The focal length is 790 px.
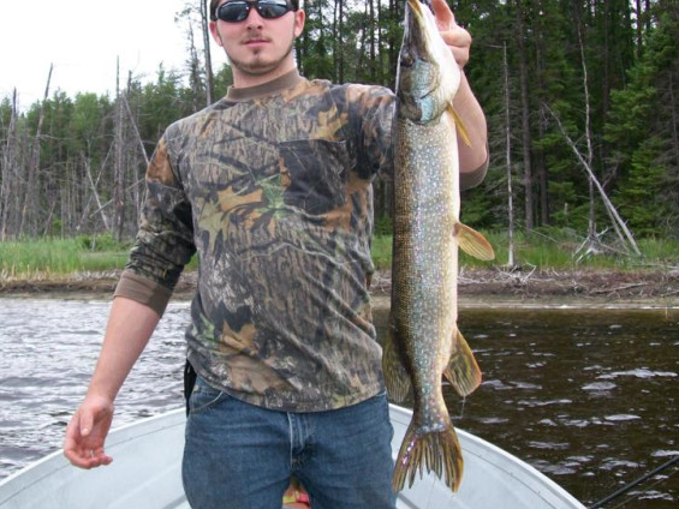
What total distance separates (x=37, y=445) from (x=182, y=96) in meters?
47.5

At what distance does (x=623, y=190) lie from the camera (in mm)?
33471

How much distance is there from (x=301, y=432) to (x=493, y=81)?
35.8 metres

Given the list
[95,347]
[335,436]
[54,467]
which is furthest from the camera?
[95,347]

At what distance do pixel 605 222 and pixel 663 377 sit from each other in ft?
73.8

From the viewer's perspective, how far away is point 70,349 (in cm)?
1396

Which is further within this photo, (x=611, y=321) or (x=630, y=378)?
(x=611, y=321)

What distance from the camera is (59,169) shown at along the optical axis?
73287 mm

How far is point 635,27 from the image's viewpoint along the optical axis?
42077 millimetres

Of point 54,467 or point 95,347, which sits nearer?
point 54,467

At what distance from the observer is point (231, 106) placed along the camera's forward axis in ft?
8.65

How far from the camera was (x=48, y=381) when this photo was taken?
11.5m

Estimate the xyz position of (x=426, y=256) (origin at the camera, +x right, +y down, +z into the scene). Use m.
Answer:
(0.28, 0.01, 2.52)

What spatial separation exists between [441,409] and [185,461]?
2.71ft

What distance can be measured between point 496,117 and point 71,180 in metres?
46.3

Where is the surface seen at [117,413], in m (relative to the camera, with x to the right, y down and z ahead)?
(-2.69, 1.93, 9.56)

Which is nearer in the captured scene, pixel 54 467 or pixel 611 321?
pixel 54 467

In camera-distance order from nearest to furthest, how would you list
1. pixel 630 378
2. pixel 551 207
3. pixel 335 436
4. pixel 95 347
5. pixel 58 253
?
pixel 335 436, pixel 630 378, pixel 95 347, pixel 58 253, pixel 551 207

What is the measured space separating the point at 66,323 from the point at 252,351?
15936 mm

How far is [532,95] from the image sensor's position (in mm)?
34829

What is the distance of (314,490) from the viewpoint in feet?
7.98

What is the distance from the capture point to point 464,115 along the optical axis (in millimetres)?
2499

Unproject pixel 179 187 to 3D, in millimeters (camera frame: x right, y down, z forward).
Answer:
(-563, -235, 2765)
